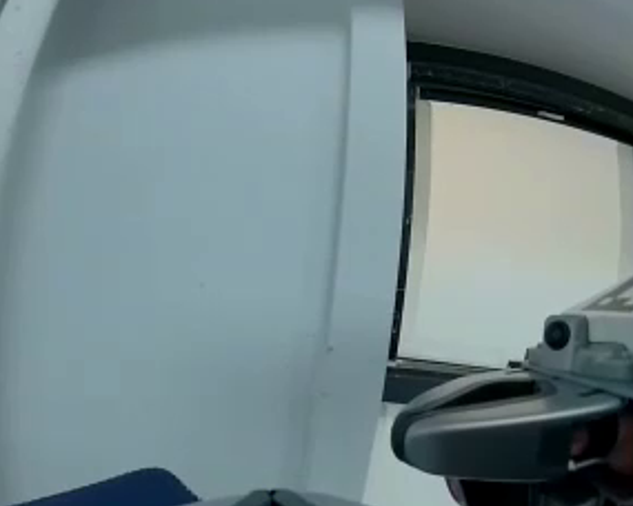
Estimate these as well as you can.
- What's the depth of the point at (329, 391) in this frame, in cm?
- 47.5 centimeters.
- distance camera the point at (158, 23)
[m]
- 0.618 meters.
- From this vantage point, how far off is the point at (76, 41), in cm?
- 62.6 centimeters.
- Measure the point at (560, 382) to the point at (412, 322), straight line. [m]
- 0.696 meters.
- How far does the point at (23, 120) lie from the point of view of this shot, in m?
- 0.598 meters.
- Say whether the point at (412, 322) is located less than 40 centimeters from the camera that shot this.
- Nope.
